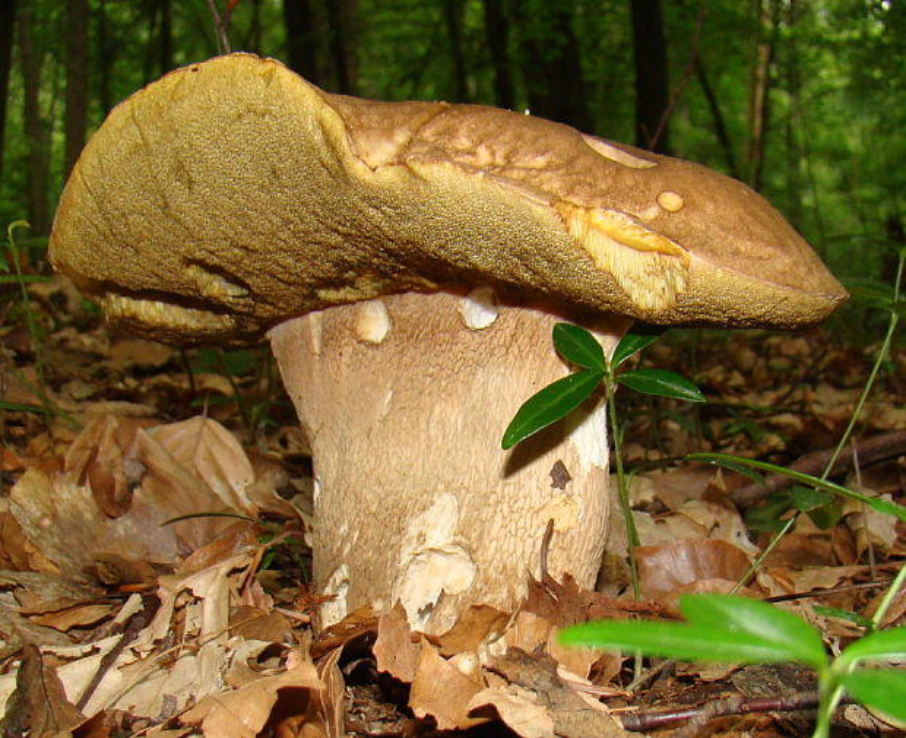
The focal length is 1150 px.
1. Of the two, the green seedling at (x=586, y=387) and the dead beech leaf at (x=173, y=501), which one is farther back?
dead beech leaf
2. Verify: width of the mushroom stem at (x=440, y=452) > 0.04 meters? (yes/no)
yes
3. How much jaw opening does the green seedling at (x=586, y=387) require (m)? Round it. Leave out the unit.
0.03
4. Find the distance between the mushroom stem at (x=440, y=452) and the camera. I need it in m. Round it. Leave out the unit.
0.23
